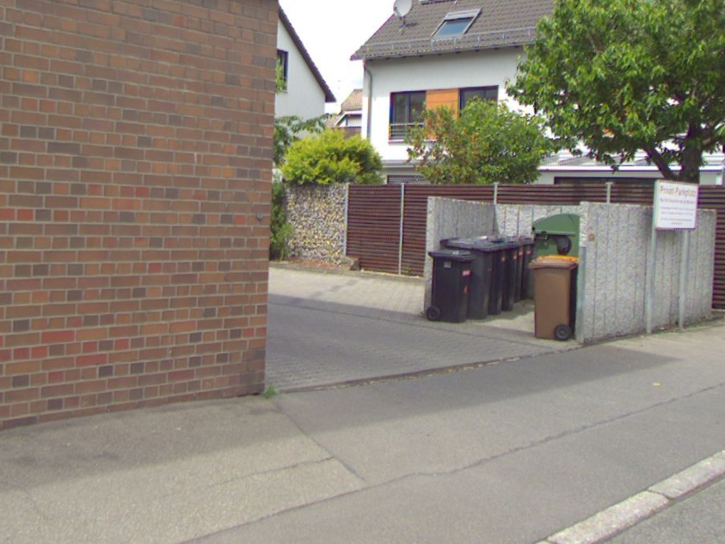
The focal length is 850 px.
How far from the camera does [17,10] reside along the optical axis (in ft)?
15.8

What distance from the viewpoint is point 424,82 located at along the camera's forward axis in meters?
30.0

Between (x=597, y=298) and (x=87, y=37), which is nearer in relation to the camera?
(x=87, y=37)

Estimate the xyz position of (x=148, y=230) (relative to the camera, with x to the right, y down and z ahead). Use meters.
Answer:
(-1.45, -0.27, 5.67)

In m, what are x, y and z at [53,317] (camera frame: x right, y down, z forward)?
(-1.94, 0.29, 5.16)

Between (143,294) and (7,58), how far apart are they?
176cm

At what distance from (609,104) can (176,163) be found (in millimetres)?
10454

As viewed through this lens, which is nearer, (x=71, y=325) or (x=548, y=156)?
(x=71, y=325)

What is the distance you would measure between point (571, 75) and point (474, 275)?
508cm

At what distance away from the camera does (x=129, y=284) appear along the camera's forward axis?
5.61 meters

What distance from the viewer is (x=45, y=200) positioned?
200 inches

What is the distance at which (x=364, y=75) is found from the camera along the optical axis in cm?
3113

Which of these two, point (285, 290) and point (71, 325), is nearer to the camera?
point (71, 325)

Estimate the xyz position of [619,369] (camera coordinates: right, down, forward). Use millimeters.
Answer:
(2411, 889, 8871)

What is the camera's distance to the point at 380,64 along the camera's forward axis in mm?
30769

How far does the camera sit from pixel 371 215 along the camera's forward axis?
61.0 feet

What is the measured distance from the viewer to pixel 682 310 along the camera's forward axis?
12.6 meters

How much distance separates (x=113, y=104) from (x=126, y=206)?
2.16 ft

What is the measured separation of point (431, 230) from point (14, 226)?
7.65 m

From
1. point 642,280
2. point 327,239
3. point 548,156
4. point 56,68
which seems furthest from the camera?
point 548,156

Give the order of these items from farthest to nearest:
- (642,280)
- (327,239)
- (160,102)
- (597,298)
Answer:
(327,239) → (642,280) → (597,298) → (160,102)

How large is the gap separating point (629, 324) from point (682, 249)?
170 centimetres

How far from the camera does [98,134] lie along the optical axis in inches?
210
